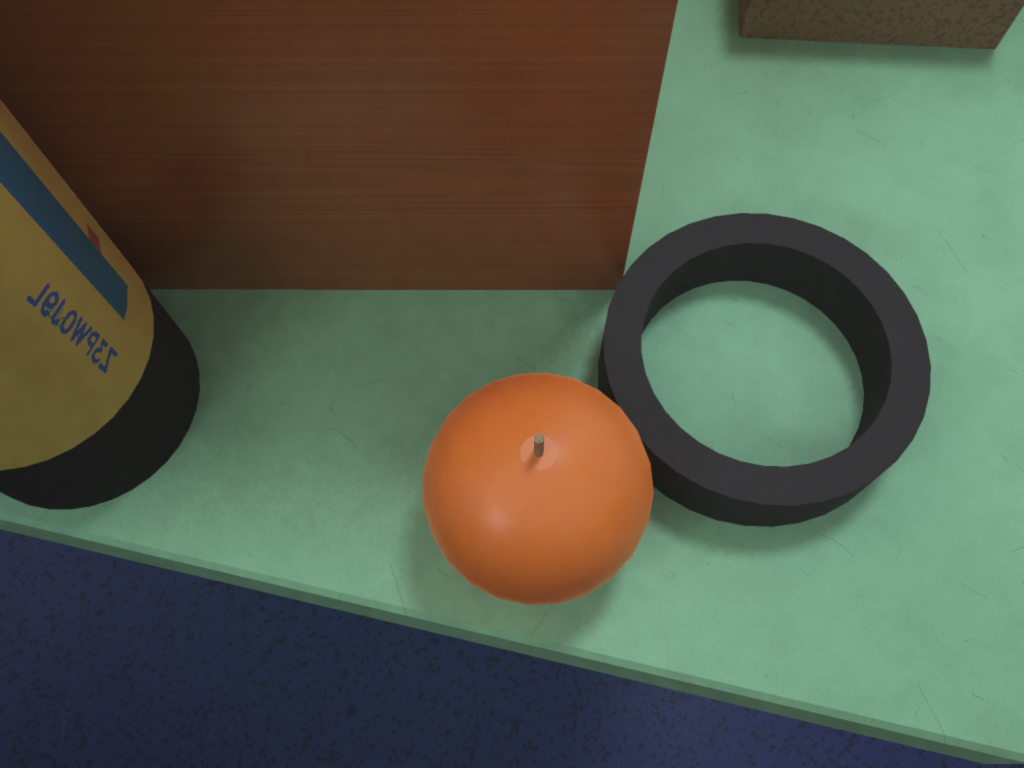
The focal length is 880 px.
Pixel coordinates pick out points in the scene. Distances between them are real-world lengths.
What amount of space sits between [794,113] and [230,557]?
0.26 metres

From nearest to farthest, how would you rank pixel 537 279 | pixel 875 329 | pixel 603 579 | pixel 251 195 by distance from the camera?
pixel 603 579, pixel 251 195, pixel 875 329, pixel 537 279

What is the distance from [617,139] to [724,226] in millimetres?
70

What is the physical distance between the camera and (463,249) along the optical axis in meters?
0.28

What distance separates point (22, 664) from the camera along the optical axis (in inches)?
44.51

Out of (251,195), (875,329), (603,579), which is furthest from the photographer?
(875,329)

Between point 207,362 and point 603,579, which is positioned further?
point 207,362

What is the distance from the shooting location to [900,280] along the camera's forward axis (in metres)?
0.30

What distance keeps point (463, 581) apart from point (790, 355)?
0.13 meters

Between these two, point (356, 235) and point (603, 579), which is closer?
point (603, 579)

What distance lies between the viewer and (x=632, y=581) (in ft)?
0.87

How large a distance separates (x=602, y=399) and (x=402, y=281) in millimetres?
98

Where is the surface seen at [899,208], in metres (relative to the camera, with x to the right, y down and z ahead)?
(0.140, -0.063, 0.317)

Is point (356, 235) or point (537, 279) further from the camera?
point (537, 279)

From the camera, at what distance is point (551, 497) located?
21.6cm

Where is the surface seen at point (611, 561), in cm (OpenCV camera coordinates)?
(2.6, 4.6, 22.6)

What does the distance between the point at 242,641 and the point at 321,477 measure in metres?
0.96

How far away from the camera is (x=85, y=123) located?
0.749ft

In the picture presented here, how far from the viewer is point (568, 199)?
10.12 inches

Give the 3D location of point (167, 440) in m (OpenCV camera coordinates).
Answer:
(-0.109, 0.018, 0.276)

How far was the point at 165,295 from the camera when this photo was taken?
0.31m

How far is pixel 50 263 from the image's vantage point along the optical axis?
7.92 inches

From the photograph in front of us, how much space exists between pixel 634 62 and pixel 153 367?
0.16 meters
